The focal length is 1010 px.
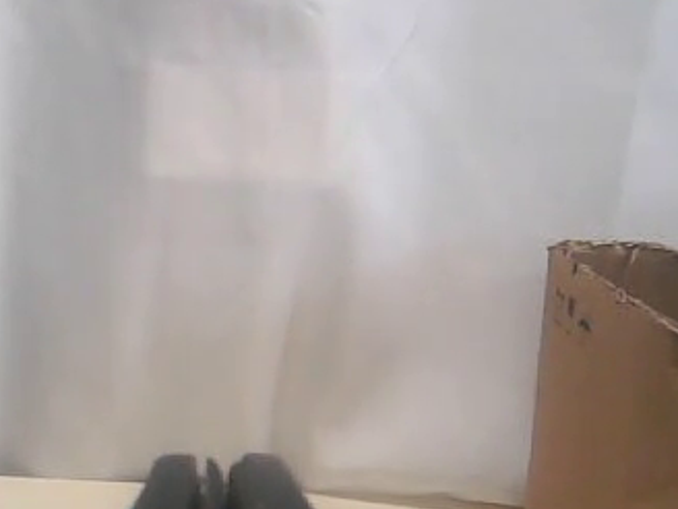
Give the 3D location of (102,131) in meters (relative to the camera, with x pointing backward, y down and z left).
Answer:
(-0.669, -0.082, 0.157)

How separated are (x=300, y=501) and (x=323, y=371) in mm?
622

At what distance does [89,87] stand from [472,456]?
0.374 meters

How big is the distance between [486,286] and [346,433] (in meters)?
0.145

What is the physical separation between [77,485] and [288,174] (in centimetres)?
26.9

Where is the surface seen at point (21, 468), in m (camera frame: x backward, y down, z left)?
(-0.727, 0.158, 0.234)

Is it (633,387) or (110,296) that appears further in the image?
(110,296)

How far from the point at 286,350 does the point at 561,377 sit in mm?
192

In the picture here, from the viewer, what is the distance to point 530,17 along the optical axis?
27.12 inches

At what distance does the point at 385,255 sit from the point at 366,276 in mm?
19

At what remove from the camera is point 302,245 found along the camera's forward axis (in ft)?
2.269

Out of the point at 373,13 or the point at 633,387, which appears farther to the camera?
the point at 373,13

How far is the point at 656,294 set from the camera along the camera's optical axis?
0.666m

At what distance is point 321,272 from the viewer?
2.297 feet

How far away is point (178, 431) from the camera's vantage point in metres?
0.721

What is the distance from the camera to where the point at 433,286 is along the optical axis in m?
0.718

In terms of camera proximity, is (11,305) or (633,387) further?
(11,305)

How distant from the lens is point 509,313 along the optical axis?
72.9cm

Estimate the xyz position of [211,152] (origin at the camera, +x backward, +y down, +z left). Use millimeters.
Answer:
(-674, -68, 84)

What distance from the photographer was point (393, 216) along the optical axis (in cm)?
70.1

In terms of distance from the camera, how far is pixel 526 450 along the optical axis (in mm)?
747
